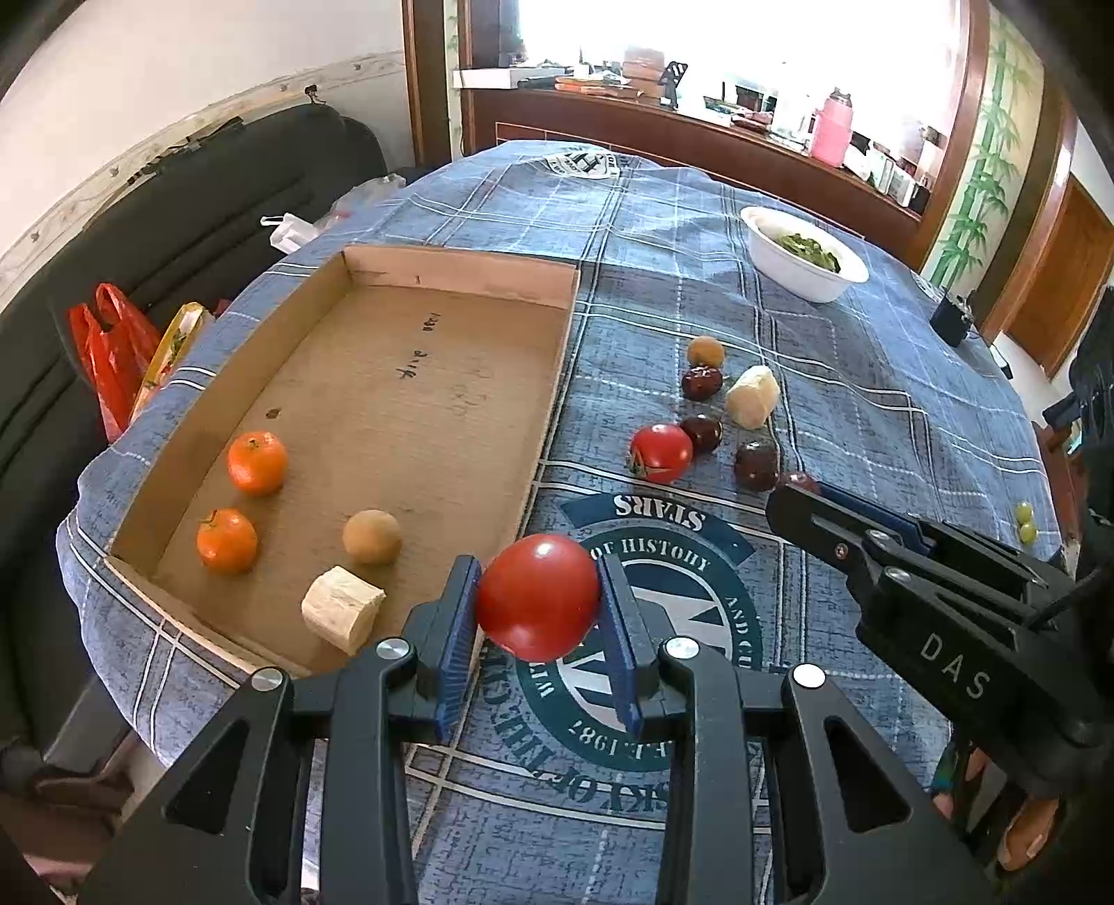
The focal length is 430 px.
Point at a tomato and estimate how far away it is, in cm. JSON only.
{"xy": [539, 592], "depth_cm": 10.0}
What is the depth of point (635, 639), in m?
0.08
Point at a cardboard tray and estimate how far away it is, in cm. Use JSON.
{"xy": [404, 375], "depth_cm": 26.5}
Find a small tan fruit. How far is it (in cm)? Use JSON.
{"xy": [373, 535], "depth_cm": 17.9}
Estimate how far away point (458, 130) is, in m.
1.17
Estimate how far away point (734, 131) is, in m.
0.60
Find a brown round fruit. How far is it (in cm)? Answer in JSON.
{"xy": [705, 431], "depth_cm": 22.6}
